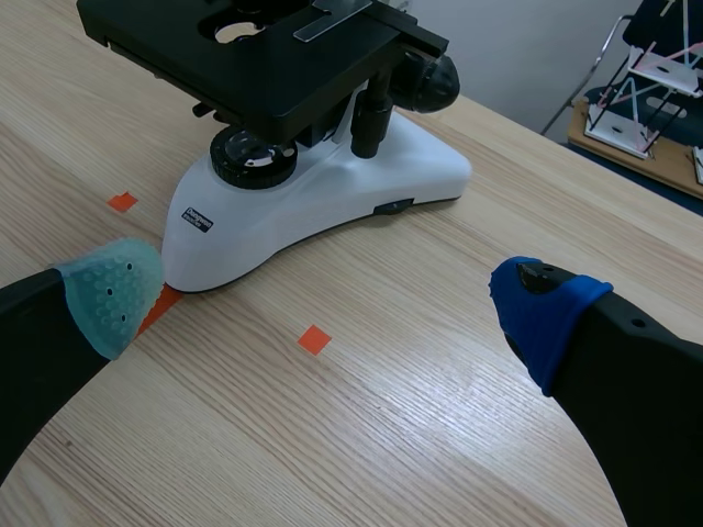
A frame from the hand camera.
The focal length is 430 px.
Is point (392,244) nearer than 74 centimetres to the camera or not? Reply YES or NO.
Answer: YES
What's the distance from my viewpoint to point (569,505)?
Answer: Looks like 29.8 centimetres.
How far does the camera sit from point (259,305)?
Answer: I'd estimate 34.6 centimetres.
